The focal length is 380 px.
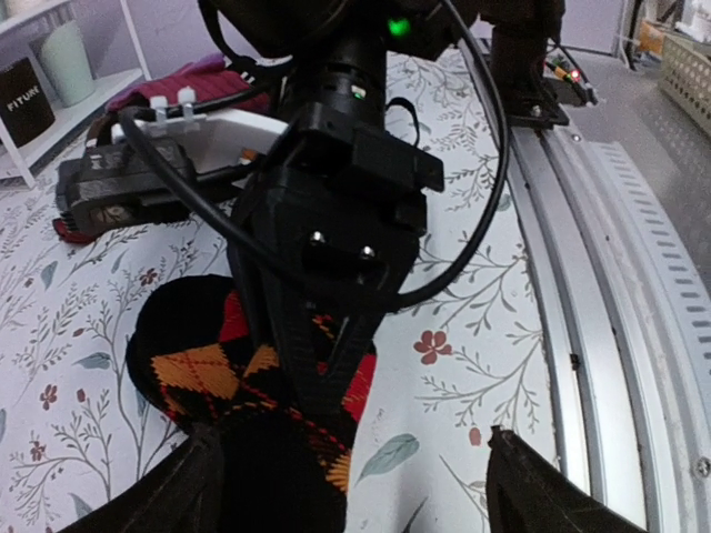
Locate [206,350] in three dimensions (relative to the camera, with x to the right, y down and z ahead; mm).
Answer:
(-66, 40, 160)

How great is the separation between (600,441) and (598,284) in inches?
3.68

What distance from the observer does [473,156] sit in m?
0.286

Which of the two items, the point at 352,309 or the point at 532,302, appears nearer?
the point at 352,309

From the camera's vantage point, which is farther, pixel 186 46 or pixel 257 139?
pixel 186 46

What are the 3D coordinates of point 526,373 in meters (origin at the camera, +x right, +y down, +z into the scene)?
(0.083, 0.053, 0.162)

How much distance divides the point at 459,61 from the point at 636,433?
465 millimetres

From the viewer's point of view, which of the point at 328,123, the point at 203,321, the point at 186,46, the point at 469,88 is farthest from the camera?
the point at 186,46

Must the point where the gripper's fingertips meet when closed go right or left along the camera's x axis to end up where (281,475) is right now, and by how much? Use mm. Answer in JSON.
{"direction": "left", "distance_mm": 22}

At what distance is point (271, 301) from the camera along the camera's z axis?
0.435ft

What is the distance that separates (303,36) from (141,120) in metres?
0.082

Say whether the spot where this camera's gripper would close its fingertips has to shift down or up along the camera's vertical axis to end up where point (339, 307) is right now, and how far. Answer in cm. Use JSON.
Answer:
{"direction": "up", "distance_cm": 4.0}

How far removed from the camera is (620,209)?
228 millimetres

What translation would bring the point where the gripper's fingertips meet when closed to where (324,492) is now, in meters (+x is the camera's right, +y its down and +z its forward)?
(-0.009, 0.022, 0.012)

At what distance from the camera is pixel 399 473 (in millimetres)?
139

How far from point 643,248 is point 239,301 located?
251mm

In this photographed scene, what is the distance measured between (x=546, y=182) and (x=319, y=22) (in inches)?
7.86

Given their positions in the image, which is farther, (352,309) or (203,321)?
(203,321)

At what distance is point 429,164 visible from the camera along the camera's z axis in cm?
14.2

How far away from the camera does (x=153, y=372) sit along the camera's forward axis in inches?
5.67

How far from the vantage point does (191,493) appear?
0.074m

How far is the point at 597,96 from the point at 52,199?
0.641 m

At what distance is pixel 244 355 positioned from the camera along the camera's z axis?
6.32 inches

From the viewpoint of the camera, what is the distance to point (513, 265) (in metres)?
0.206

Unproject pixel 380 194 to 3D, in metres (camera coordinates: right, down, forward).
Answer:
(0.011, -0.025, 0.140)

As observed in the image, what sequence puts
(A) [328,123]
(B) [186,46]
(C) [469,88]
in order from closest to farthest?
(A) [328,123], (C) [469,88], (B) [186,46]

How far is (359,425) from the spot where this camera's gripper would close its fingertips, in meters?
0.065
